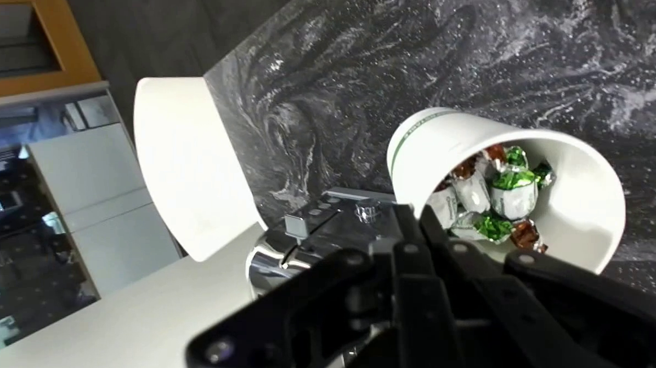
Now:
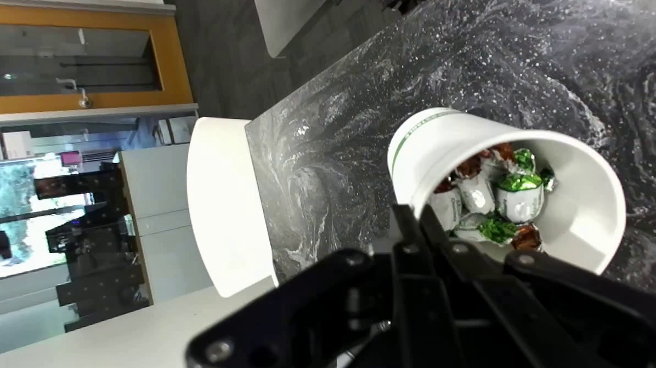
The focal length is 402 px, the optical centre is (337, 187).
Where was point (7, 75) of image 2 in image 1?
out of view
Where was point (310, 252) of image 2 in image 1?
[298, 187]
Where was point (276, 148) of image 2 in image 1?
[246, 91]
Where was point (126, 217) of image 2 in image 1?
[49, 215]
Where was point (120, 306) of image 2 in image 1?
[65, 309]
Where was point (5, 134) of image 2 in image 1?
out of view
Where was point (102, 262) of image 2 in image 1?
[27, 271]
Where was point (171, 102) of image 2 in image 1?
[76, 82]
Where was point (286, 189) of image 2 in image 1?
[263, 130]
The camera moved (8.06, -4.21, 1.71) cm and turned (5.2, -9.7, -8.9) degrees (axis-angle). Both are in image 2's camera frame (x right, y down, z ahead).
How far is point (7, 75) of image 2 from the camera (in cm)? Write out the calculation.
In image 1: out of view, so can't triangulate
Depth by eye: about 297.3 cm
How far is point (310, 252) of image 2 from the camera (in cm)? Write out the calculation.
In image 1: (298, 187)
Lens distortion: small
Without the rotation = (298, 187) rotated by (-5.2, 9.7, 8.9) degrees = (364, 223)
Disparity in x = 364 - 310 = 54 px
Pixels from centre = 364 - 337 = 27 px
Depth = (focal length * move right - pixels from centre * move ahead) / disparity = (402 * 8.06 - 27 * 1.71) / 54 = (3240.12 - 46.17) / 54 = 3193.95 / 54 = 59.1 cm
